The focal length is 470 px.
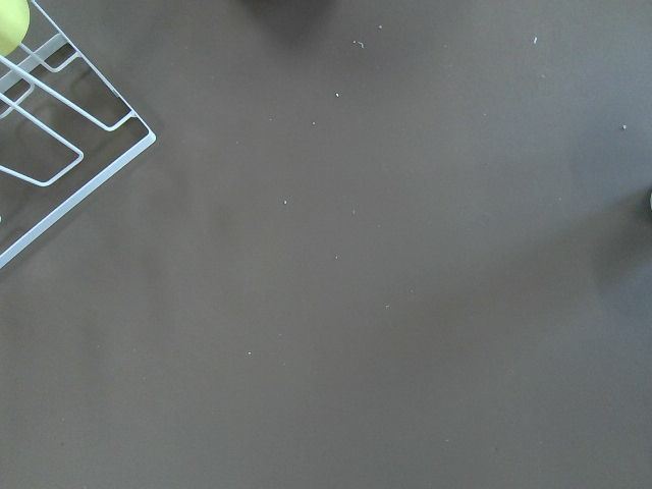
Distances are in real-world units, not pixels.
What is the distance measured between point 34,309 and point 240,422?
0.652 feet

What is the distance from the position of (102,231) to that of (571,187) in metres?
0.415

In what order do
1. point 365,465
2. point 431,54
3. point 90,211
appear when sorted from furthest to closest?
point 431,54
point 90,211
point 365,465

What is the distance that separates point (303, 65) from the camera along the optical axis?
438mm

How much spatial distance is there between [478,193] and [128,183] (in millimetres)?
309

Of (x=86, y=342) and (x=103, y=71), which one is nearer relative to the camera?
(x=86, y=342)

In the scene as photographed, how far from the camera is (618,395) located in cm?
39.6

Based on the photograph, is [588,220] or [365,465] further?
[588,220]

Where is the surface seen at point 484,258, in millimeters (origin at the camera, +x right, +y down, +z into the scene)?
(138, 10, 413)

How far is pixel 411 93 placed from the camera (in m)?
0.437

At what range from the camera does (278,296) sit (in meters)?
0.404

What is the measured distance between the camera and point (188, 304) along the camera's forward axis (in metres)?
0.402

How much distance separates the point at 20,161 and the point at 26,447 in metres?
0.243

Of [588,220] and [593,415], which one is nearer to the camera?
[593,415]

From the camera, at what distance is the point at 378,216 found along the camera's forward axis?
1.370ft

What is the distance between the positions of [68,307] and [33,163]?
0.437 ft

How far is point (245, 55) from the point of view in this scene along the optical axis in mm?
439

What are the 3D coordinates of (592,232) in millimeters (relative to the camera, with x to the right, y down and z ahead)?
(235, -13, 419)

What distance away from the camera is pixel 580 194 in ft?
1.392

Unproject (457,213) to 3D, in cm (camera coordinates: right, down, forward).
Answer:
(11.6, -3.0, 41.9)

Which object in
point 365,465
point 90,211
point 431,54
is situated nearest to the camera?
point 365,465

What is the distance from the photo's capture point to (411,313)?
15.92 inches

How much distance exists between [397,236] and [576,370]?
0.187 m
